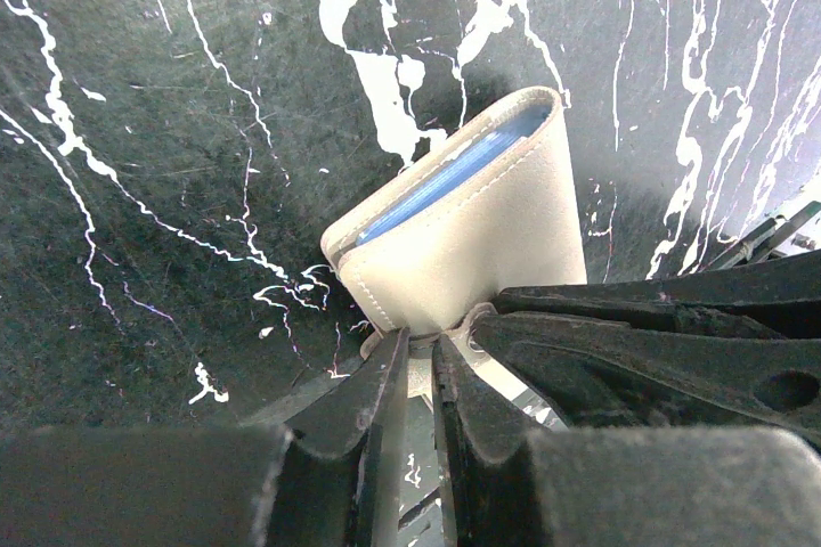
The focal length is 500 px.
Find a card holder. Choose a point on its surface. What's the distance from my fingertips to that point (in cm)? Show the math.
Where the fingertips would meet: at (415, 337), depth ≈ 14.9 cm
Card holder: at (463, 233), depth ≈ 12.7 cm
Forward = object depth − fingertip depth = 12.7 − 14.9 = -2.2 cm
Right of the fingertips ≈ 1.3 cm
Down from the fingertips ≈ -2.9 cm
Straight-line distance = √(forward² + right² + down²) = √((-2.2)² + 1.3² + (-2.9)²) = 3.9 cm
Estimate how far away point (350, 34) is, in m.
0.103
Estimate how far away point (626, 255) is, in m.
0.235
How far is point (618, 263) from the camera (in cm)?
23.3
